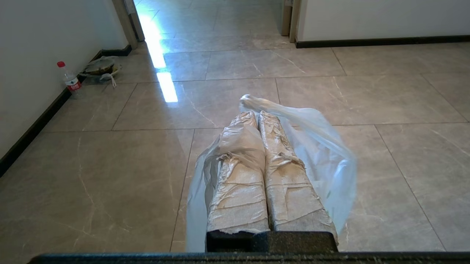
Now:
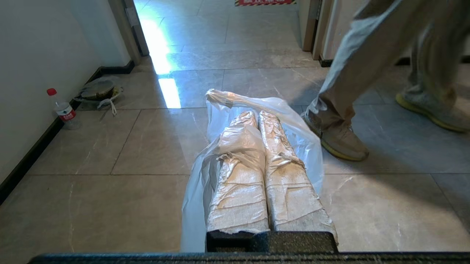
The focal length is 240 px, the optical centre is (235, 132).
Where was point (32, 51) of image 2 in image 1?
[44, 30]
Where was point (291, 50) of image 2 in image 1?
[271, 35]
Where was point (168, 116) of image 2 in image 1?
[161, 88]
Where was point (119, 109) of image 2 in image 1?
[118, 83]
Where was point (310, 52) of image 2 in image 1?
[288, 36]
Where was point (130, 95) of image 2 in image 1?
[128, 72]
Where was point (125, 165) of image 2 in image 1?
[124, 123]
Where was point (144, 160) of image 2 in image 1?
[140, 119]
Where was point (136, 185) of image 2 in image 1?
[133, 137]
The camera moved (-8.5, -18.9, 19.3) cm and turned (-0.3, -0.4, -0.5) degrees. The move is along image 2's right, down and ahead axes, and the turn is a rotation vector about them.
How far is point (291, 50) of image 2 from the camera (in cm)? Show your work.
In image 1: (271, 35)
Lens distortion: small
Corrected for the turn = (271, 35) rotated by (0.3, 0.4, 0.5) degrees = (274, 34)
Parallax in x = 274 - 291 = -17 px
Pixels from centre = 274 - 235 = 39 px
Depth = (focal length * move right - pixels from centre * move ahead) / parallax = (240 * (-8.5) - 39 * 19.3) / (-17) = (-2040 - 752.7) / (-17) = -2792.7 / (-17) = 164.3 cm
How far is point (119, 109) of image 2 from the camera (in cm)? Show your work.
In image 1: (118, 83)
Lens distortion: small
Corrected for the turn = (118, 83) rotated by (0.3, 0.4, 0.5) degrees = (120, 81)
Parallax in y = 81 - 109 = -28 px
Pixels from centre = 81 - 132 = -51 px
Depth = (focal length * move down - pixels from centre * move ahead) / parallax = (240 * (-18.9) - (-51) * 19.3) / (-28) = (-4536 - (-984.3)) / (-28) = -3551.7 / (-28) = 126.8 cm
